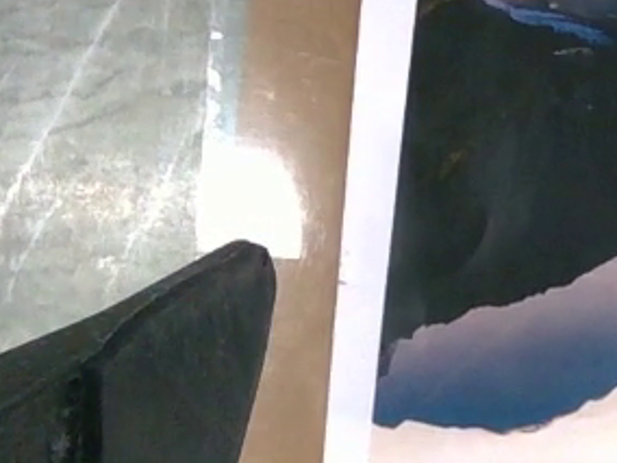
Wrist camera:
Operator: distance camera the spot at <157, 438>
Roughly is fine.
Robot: roughly 11 centimetres
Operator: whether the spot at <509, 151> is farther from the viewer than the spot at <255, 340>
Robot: yes
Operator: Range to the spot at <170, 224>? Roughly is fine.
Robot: roughly 31 centimetres
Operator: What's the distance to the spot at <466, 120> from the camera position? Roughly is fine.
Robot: roughly 30 centimetres
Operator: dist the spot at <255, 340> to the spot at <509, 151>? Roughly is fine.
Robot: roughly 17 centimetres
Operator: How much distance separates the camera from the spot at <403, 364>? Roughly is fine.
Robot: roughly 33 centimetres
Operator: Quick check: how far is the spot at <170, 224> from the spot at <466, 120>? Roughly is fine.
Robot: roughly 10 centimetres
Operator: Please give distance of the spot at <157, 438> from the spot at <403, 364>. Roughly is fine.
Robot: roughly 23 centimetres
